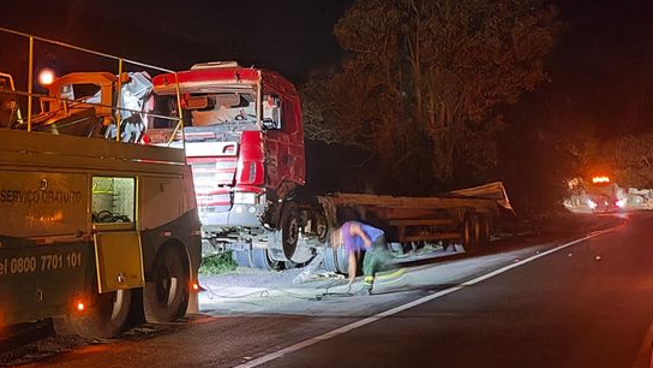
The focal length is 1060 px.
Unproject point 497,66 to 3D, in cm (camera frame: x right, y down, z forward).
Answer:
(626, -429, 3854)

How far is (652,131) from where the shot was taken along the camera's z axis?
7129cm

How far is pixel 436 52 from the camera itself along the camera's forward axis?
38.0 m

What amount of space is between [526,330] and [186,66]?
4139 cm

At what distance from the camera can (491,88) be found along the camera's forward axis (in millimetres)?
39247

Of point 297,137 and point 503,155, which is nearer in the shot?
point 297,137

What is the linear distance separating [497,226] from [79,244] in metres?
22.9

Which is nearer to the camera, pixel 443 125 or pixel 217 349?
pixel 217 349

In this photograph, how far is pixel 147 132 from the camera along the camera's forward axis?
1541 centimetres

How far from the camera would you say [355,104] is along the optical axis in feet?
126

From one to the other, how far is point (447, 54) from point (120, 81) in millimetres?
26450

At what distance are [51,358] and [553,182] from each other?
3991cm

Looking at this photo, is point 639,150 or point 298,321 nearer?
point 298,321

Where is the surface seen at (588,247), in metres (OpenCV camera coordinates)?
(6.71, 1.61, 27.07)

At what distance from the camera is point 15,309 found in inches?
396

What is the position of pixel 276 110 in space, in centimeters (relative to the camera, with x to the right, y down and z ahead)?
(-85, -127, 1807)

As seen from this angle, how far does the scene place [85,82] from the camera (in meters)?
15.4

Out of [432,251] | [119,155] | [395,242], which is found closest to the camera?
[119,155]

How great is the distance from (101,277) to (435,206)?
50.2 ft

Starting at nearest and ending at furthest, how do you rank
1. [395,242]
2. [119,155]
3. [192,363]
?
1. [192,363]
2. [119,155]
3. [395,242]

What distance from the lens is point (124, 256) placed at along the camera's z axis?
465 inches

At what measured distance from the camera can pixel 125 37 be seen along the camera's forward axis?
51.3 metres

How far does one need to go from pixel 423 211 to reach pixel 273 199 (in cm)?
742
